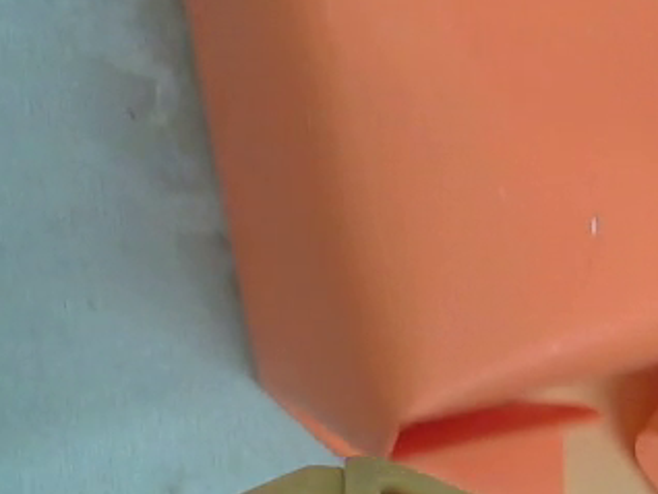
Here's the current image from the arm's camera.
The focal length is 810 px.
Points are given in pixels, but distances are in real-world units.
Question: distance the spot at pixel (x=25, y=443) and the spot at pixel (x=474, y=249)
A rough figure will do. Answer in a sentence.
Answer: The real-world distance between the spot at pixel (x=25, y=443) and the spot at pixel (x=474, y=249) is approximately 10 cm.

Question: How far away does the spot at pixel (x=474, y=249) sit from the point where this was shot? A rough figure will do. Answer in a sentence.
Answer: Measured from the camera, the spot at pixel (x=474, y=249) is 12 cm away.

Question: Tell me the distance from the viewpoint to the spot at pixel (x=296, y=178). A rough figure will do. Answer in a sentence.
Answer: The distance from the camera to the spot at pixel (x=296, y=178) is 13 cm.

Question: If I'm looking through this camera, how far away is the spot at pixel (x=25, y=443)? A rough figure will do. Answer in a sentence.
Answer: Looking through the camera, the spot at pixel (x=25, y=443) is about 16 cm away.

